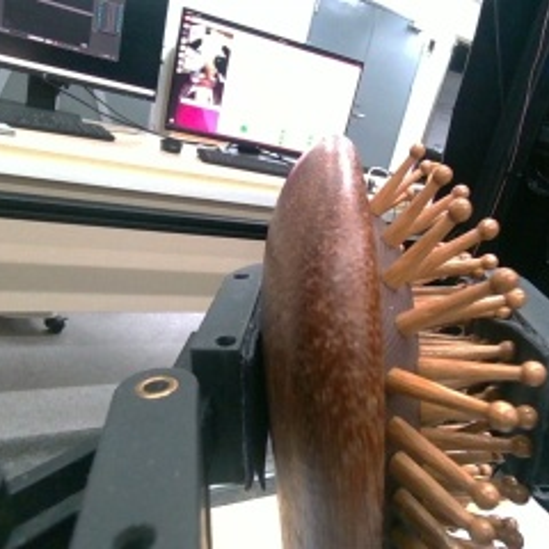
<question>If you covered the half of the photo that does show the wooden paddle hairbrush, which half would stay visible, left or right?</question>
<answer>Left.</answer>
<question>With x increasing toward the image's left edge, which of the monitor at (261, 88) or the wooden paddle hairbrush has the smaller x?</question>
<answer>The wooden paddle hairbrush.</answer>
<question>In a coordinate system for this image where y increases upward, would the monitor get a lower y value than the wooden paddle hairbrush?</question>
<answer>No.</answer>
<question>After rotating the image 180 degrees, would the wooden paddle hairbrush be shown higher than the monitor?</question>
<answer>Yes.</answer>
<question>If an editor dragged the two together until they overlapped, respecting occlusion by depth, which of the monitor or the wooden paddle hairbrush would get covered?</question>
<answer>The monitor.</answer>
